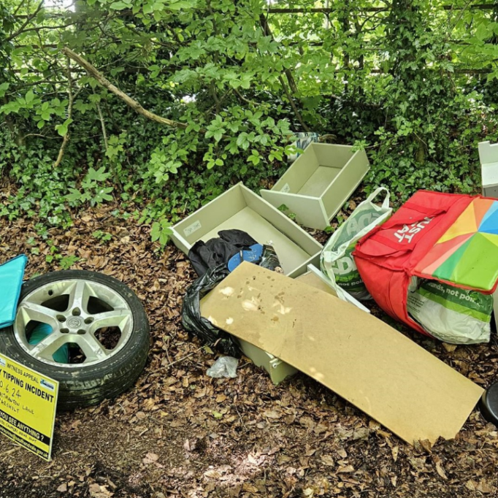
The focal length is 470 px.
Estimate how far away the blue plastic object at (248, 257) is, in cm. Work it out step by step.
Edges: (228, 262), (263, 252)
Real span ~ 29.6 cm
Span in the image = sqrt((263 - 228)**2 + (262 - 252)**2) = 36 px
Depth = focal length * real span / span in the image = 470 * 29.6 / 36 = 386.4 cm
